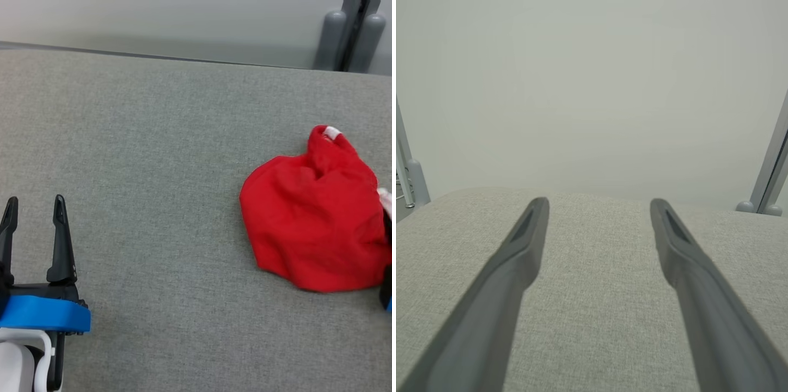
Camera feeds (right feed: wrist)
**Work out which of the surface at [452, 53] and the surface at [786, 324] is closer to the camera.
Options: the surface at [786, 324] | the surface at [452, 53]**
the surface at [786, 324]

**What's the camera's distance to the surface at [605, 95]?
Options: 123.5cm | 61.5cm**
61.5cm

**How much extra distance from the camera does the surface at [724, 46] have compared with the surface at [705, 306]?
Options: 24.2cm | 45.4cm | 85.3cm**
45.4cm

**Can you measure the surface at [724, 46] to the surface at [466, 269]?
Options: 6.1cm | 28.0cm | 13.0cm | 60.1cm**
60.1cm

**Need depth of the surface at [466, 269] from the camera.
Options: 27.5cm | 56.3cm**
27.5cm

